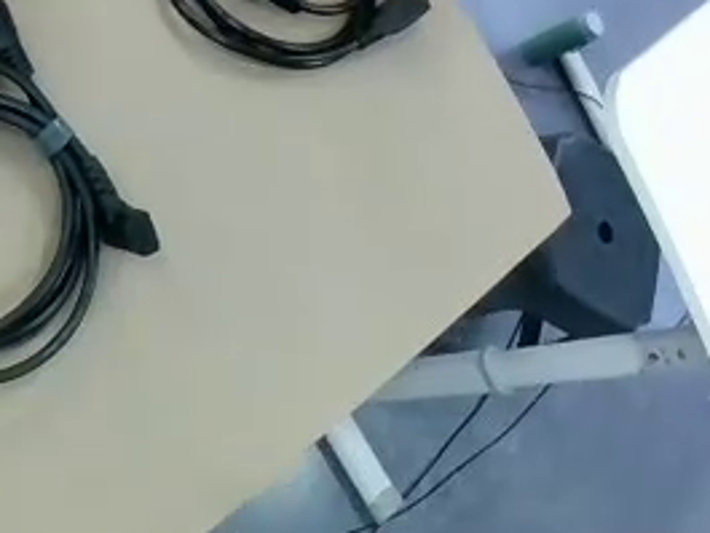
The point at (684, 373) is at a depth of 7.1 feet.
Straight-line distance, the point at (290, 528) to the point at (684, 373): 3.6 feet.
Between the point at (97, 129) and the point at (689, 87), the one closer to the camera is the point at (97, 129).
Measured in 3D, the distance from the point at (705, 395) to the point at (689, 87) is 5.1 feet.
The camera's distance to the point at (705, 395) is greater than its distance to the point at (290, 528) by 2.3 feet.
